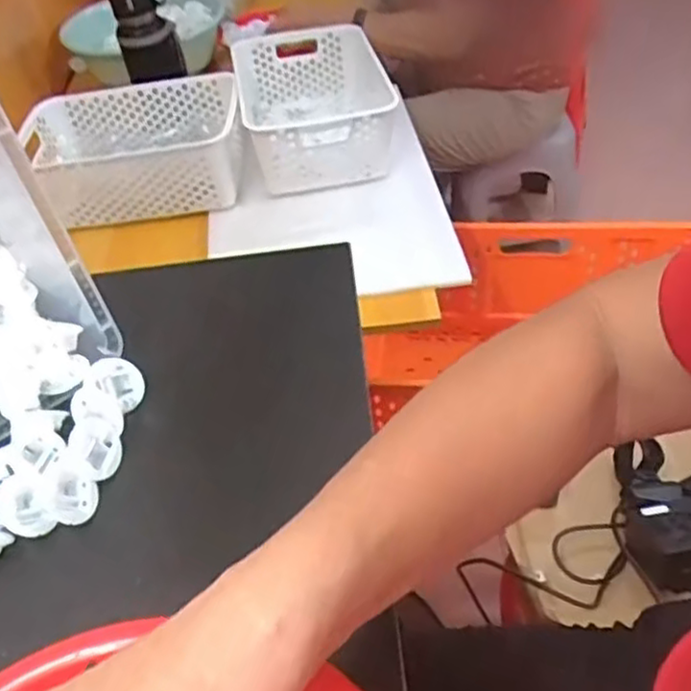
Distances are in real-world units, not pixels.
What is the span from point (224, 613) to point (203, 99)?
97.0 cm

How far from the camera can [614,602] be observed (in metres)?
0.676

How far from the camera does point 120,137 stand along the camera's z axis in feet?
3.442

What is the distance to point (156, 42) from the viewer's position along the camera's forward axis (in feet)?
3.512

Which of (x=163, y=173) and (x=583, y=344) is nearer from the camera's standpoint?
(x=583, y=344)

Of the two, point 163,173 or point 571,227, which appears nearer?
point 163,173

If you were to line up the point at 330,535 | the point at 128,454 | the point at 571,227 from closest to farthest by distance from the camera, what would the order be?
the point at 330,535 < the point at 128,454 < the point at 571,227

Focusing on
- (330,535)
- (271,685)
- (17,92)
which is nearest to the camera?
(271,685)

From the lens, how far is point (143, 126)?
105.3 cm

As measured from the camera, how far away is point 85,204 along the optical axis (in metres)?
0.963

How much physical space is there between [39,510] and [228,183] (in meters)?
0.668

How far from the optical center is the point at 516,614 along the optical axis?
0.639 meters

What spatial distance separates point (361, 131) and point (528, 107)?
607 millimetres

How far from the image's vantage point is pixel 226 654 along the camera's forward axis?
0.191m

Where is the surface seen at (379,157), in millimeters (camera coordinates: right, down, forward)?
(47, -259, 971)

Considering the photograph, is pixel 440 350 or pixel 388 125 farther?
pixel 440 350

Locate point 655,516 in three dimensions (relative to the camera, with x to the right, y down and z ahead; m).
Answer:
(0.312, 0.173, 0.709)

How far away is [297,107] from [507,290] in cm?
53.3

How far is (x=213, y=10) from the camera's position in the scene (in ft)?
4.200

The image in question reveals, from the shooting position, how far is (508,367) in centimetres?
29.9

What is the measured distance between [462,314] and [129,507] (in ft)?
3.710

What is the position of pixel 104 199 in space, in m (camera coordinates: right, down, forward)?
(-0.329, -0.200, 0.959)

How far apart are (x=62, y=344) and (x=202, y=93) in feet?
2.374
